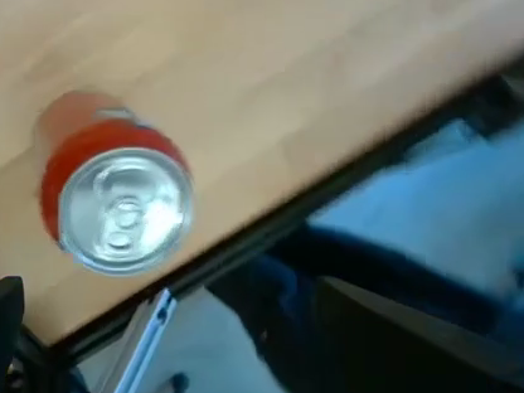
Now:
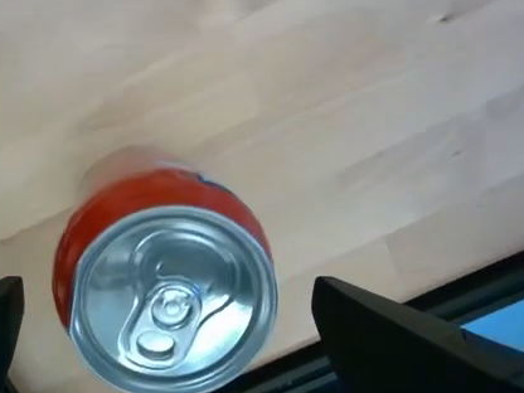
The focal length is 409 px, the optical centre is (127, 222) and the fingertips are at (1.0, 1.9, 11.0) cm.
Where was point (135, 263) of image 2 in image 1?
[96, 191]
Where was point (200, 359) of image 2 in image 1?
[149, 247]
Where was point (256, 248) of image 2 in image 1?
[174, 170]
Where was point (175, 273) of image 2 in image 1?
[125, 193]
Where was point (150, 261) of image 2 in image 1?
[106, 187]
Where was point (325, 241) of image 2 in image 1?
[233, 149]
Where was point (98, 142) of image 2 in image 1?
[43, 91]
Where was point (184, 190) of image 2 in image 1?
[124, 136]
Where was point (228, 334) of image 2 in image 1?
[163, 228]
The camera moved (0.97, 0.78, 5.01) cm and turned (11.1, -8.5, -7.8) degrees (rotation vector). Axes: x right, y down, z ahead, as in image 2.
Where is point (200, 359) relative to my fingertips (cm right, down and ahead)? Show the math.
Same point in image 1: (149, 247)
Lens distortion: small
Without the rotation = (149, 247) rotated by (-11.1, 8.5, 7.8) degrees = (203, 337)
Parallax in y = 337 - 359 = -22 px
Pixels from centre = 337 - 222 = 115 px
Depth = (focal length · move down - pixels from centre · move ahead) / parallax = (409 · 0.78 - 115 · 5.01) / (-22) = (319.02 - 576.15) / (-22) = -257.13 / (-22) = 11.7 cm
Right of the camera = (x - centre x) · depth / focal length = (200 - 127) · 11.7 / 409 = 2.1 cm
Down from the camera = (y - centre y) · depth / focal length = (359 - 222) · 11.7 / 409 = 3.9 cm
From the fingertips = (right, down, depth) - fingertips = (2.1, 3.9, 11.7) - (1.0, 1.9, 11.0) = (1.1, 2.0, 0.7) cm
Between the fingers? no
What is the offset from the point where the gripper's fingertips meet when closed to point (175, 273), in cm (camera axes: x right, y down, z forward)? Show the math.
Same point in image 1: (125, 193)
Lens distortion: small
Without the rotation = (125, 193) rotated by (-11.1, 8.5, 7.8) degrees = (185, 277)
Parallax in x = 185 - 175 = 10 px
Pixels from centre = 185 - 127 = 58 px
Depth = (focal length · move right - pixels from centre · move ahead) / parallax = (409 · 0.97 - 58 · 5.01) / 10 = (396.73 - 290.58) / 10 = 106.15 / 10 = 10.6 cm
Right of the camera = (x - centre x) · depth / focal length = (175 - 127) · 10.6 / 409 = 1.2 cm
Down from the camera = (y - centre y) · depth / focal length = (273 - 222) · 10.6 / 409 = 1.3 cm
From the fingertips = (right, down, depth) - fingertips = (1.2, 1.3, 10.6) - (1.0, 1.9, 11.0) = (0.2, -0.6, -0.4) cm
Between the fingers? yes
